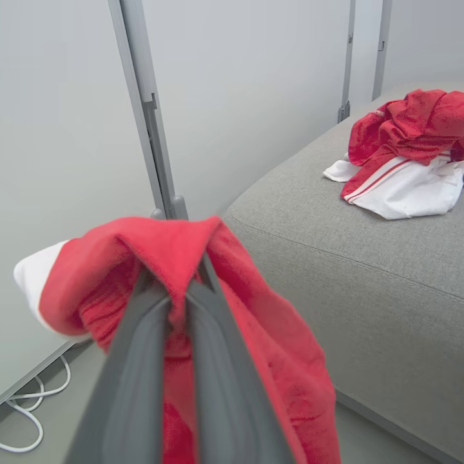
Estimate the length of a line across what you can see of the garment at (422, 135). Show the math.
Actual span: about 16.7 cm
Opposite edges: (374, 211), (450, 92)
Span in pixels = sqrt((450 - 374)^2 + (211 - 92)^2) = 141 px
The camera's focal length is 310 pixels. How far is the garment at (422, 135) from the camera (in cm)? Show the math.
Depth = focal length * actual span / span in pixels = 310 * 16.7 / 141 = 36.7 cm
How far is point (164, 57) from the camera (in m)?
0.68
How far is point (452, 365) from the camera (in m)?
0.32
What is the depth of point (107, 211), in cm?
67.8
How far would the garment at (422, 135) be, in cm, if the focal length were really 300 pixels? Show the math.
Depth = focal length * actual span / span in pixels = 300 * 16.7 / 141 = 35.5 cm
